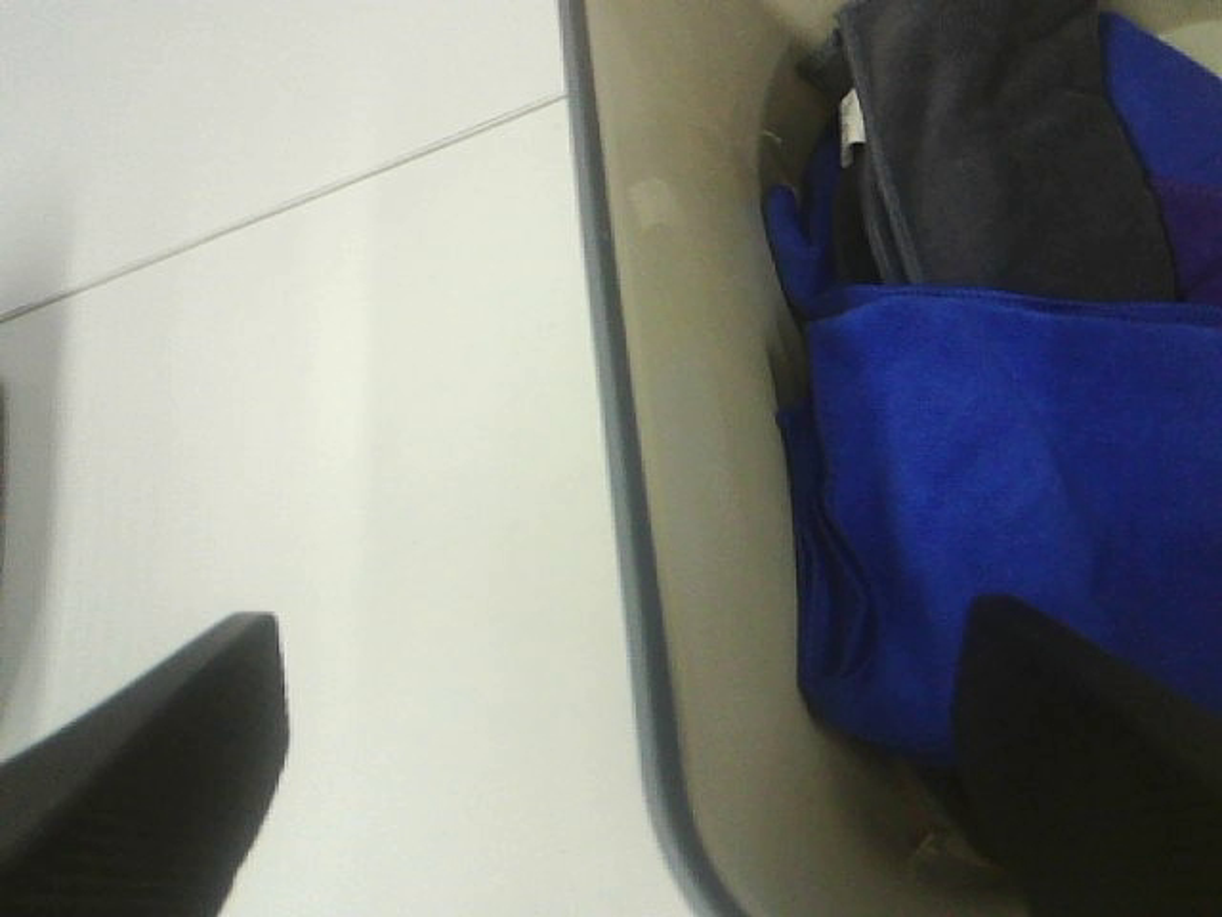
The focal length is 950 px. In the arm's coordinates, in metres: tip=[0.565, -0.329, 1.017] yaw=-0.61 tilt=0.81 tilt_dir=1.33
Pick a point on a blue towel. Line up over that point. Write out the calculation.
Blue towel: pixel (991, 478)
Spot straight below the gripper: (806, 746)
Gap right in the image ~ 0.058 m
Gap up in the image ~ 0.077 m
Image right, in the arm's axes = (cos(yaw), sin(yaw)) = (cos(-0.61), sin(-0.61)) = (0.820, -0.573)
Image up, in the arm's axes = (-sin(yaw), cos(yaw)) = (0.573, 0.820)
Move = gap right * image right + gap up * image up = 0.058 * (0.820, -0.573) + 0.077 * (0.573, 0.820) = (0.092, 0.030) m
New position = tip + move = (0.565, -0.329) + (0.092, 0.030) = (0.657, -0.299) m
Length of the move = sqrt(0.092**2 + 0.030**2) = 0.097 m
Lined up before the move (within 0.02 m)? 0.097 >= 0.02, so no
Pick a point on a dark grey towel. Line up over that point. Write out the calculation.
Dark grey towel: pixel (991, 153)
Spot straight below the gripper: (806, 746)
Gap right in the image ~ 0.074 m
Gap up in the image ~ 0.197 m
Image right, in the arm's axes = (cos(yaw), sin(yaw)) = (cos(-0.61), sin(-0.61)) = (0.820, -0.573)
Image up, in the arm's axes = (-sin(yaw), cos(yaw)) = (0.573, 0.820)
Move = gap right * image right + gap up * image up = 0.074 * (0.820, -0.573) + 0.197 * (0.573, 0.820) = (0.174, 0.119) m
New position = tip + move = (0.565, -0.329) + (0.174, 0.119) = (0.739, -0.210) m
Length of the move = sqrt(0.174**2 + 0.119**2) = 0.211 m
Lined up before the move (within 0.02 m)? 0.211 >= 0.02, so no
